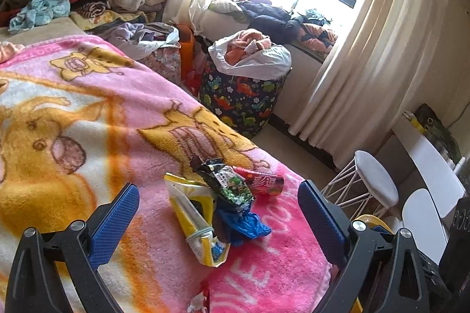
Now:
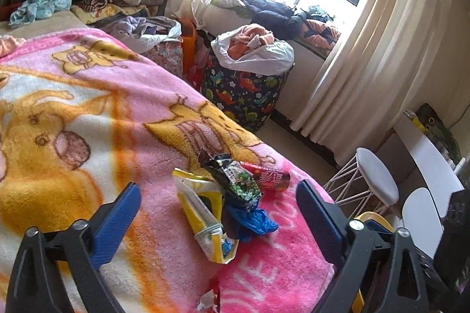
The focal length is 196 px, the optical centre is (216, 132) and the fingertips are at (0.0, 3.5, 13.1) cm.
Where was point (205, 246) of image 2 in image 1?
[196, 249]
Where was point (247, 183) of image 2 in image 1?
[239, 188]
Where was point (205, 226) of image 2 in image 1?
[196, 229]
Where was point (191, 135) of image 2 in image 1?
[184, 140]
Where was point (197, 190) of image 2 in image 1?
[188, 194]
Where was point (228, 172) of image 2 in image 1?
[220, 177]
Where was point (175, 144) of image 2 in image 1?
[168, 149]
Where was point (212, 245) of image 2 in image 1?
[202, 249]
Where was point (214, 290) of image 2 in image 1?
[204, 293]
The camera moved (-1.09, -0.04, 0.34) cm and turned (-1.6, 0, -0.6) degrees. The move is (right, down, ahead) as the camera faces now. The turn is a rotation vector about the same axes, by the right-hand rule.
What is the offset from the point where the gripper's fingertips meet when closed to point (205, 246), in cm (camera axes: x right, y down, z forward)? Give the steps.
In image 1: (196, 249)
Lens distortion: too large to triangulate
Depth by eye ≈ 17.5 cm
Right of the camera ≈ -1.1 cm
Down from the camera ≈ 11.6 cm
From the fingertips = (right, down, depth) - fingertips = (-1.1, 11.6, 17.5) - (0.0, 3.5, 13.1) = (-1.1, 8.1, 4.4) cm
If I closed now, would that point be between the fingertips? no
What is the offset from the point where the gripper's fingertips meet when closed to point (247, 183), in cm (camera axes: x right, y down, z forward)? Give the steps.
In image 1: (239, 188)
Lens distortion: small
Corrected for the turn = (239, 188) rotated by (1.6, 0, 0.6) degrees = (238, 182)
Disparity in x = 238 - 247 = -9 px, too small to triangulate
Depth by eye ≈ 23.8 cm
Right of the camera ≈ 3.9 cm
Down from the camera ≈ 6.5 cm
From the fingertips = (right, down, depth) - fingertips = (3.9, 6.5, 23.8) - (0.0, 3.5, 13.1) = (3.9, 3.0, 10.7) cm
If I closed now, would that point be between the fingertips? no
